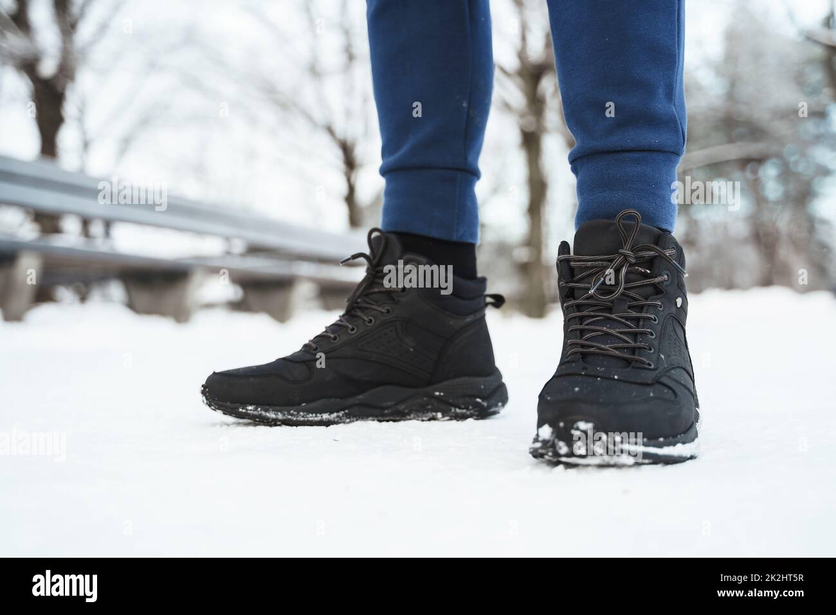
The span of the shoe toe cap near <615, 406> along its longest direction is 11.9 centimetres.
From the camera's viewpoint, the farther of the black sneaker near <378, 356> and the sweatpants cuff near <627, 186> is the black sneaker.
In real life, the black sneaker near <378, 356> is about 31.5 centimetres long.
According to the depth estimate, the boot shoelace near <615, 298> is 74.6 centimetres from the camera.
